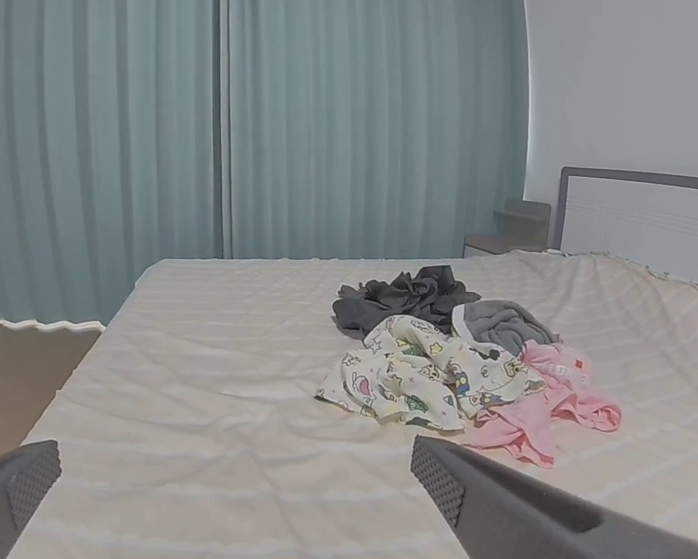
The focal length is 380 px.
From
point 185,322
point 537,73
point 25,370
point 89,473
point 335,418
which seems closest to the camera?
point 89,473

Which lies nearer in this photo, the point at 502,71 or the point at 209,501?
the point at 209,501

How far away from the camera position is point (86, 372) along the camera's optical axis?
1.870 ft

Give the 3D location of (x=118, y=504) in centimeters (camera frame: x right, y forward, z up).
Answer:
(-24.0, 33.1, -26.2)

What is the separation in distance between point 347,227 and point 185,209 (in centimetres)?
78.3

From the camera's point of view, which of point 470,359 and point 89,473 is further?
point 470,359

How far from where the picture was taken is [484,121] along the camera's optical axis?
6.632ft

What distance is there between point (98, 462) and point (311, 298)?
30.08 inches

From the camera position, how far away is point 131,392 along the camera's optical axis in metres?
0.543

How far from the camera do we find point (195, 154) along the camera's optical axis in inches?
59.54

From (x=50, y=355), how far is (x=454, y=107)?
231.1 cm

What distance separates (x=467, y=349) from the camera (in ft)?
2.171

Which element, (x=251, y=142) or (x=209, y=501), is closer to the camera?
(x=209, y=501)

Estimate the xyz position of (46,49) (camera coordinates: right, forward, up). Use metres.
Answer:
(-1.285, 1.133, 1.056)

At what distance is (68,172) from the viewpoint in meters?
1.332

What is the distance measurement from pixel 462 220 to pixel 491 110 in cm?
63.4

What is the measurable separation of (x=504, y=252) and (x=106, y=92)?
2.093 meters

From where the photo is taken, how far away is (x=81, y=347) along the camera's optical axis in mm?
1403

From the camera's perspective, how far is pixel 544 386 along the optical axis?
594 mm

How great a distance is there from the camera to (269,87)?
1.550 metres

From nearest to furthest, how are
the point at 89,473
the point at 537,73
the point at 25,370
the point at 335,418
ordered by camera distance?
the point at 89,473
the point at 335,418
the point at 25,370
the point at 537,73

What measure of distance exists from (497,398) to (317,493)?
1.079 ft

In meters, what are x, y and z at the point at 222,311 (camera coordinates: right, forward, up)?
(-0.321, 0.928, -0.086)
